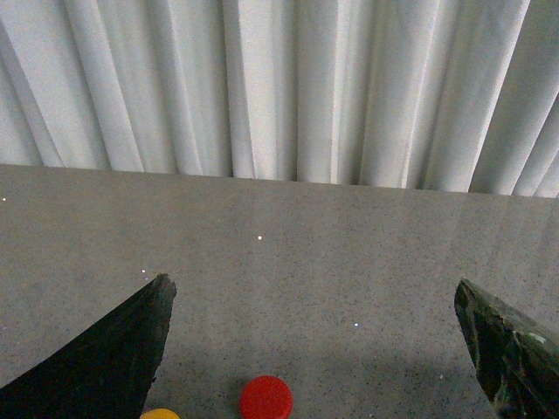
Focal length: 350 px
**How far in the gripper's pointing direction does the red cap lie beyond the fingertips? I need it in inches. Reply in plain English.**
In the pointing direction, the distance still to close between the jaws and the red cap is 2.9 in.

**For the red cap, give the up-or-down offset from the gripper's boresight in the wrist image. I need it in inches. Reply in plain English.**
The up/down offset of the red cap from the tool axis, in the end effector's frame, is 6.7 in down.

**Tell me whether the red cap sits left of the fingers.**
Yes.

